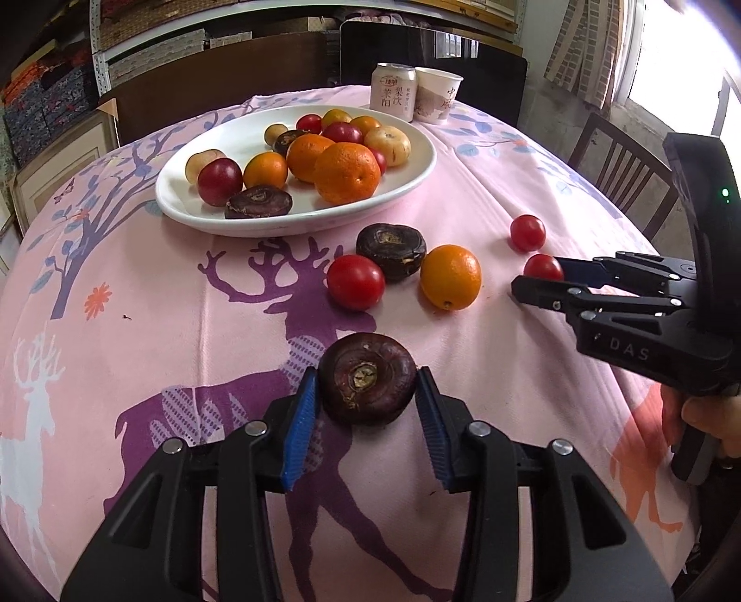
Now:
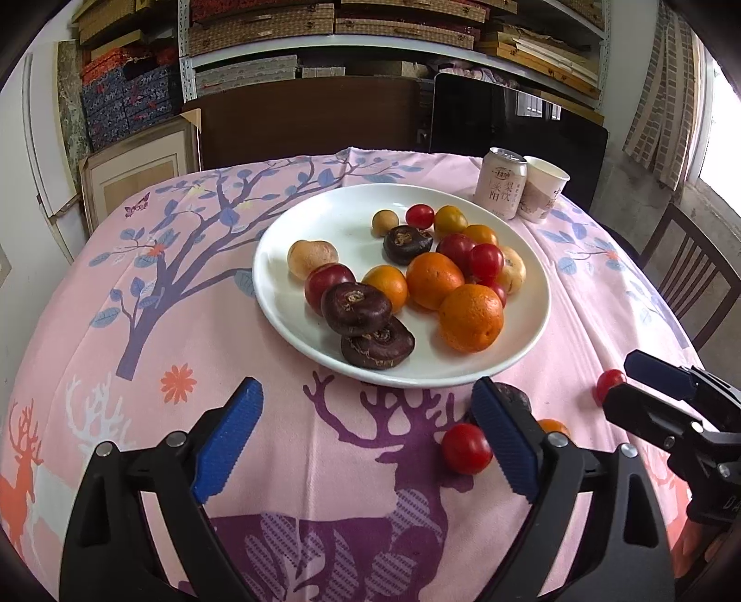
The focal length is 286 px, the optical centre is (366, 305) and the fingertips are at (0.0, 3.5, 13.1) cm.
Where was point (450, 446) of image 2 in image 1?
[334, 280]
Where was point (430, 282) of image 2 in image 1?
[305, 152]
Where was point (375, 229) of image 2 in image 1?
[267, 141]
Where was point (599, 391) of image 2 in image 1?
[514, 238]
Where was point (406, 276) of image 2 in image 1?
[287, 159]
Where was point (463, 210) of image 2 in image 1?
[350, 112]
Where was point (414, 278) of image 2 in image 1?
[291, 155]
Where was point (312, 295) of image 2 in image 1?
[202, 188]
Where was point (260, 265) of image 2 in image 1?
[163, 183]
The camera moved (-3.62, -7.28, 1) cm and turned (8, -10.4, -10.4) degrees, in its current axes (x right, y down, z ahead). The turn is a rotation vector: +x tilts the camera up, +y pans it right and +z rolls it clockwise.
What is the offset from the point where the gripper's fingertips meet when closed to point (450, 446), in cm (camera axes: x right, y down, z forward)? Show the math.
Match in image 1: (334, 280)
Lens distortion: too large to triangulate
Depth by eye ≈ 13.9 cm
Right of the camera ≈ 4.6 cm
Down from the camera ≈ 7.8 cm
From the fingertips = (right, down, depth) - fingertips = (4.6, 7.8, 13.9) - (0.0, 3.5, 13.1) = (4.6, 4.3, 0.8) cm
Between the fingers? no
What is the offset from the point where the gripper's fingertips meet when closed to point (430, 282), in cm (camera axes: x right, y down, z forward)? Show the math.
Match in image 1: (305, 152)
Lens distortion: too large to triangulate
Depth by eye ≈ 19.8 cm
Right of the camera = (x - centre x) · depth / focal length = (430 - 366) · 19.8 / 286 = 4.4 cm
Down from the camera = (y - centre y) · depth / focal length = (282 - 305) · 19.8 / 286 = -1.6 cm
From the fingertips = (right, down, depth) - fingertips = (4.4, -1.6, 19.8) - (0.0, 3.5, 13.1) = (4.4, -5.1, 6.7) cm
Between the fingers? no
